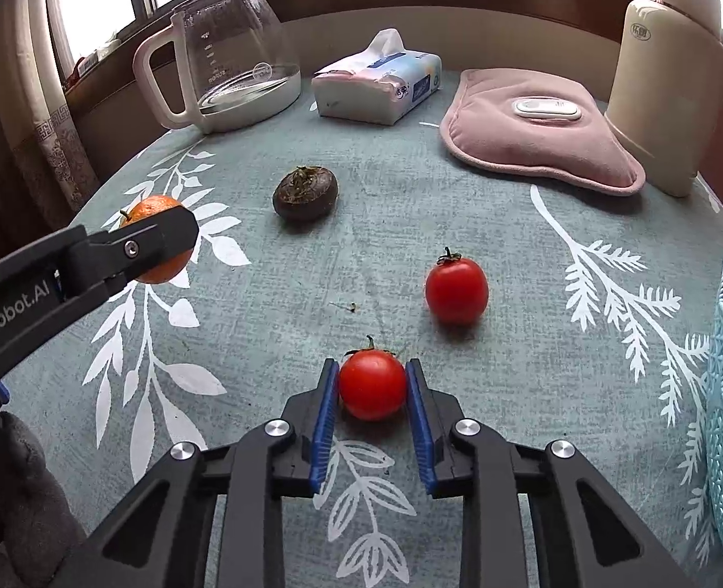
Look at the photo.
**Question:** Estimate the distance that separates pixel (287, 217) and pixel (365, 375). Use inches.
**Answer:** 4.9 inches

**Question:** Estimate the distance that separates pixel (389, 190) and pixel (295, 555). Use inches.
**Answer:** 8.2 inches

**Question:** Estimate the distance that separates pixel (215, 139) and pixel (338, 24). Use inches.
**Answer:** 11.0 inches

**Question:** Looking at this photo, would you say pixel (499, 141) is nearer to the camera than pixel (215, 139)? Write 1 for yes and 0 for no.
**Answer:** 1

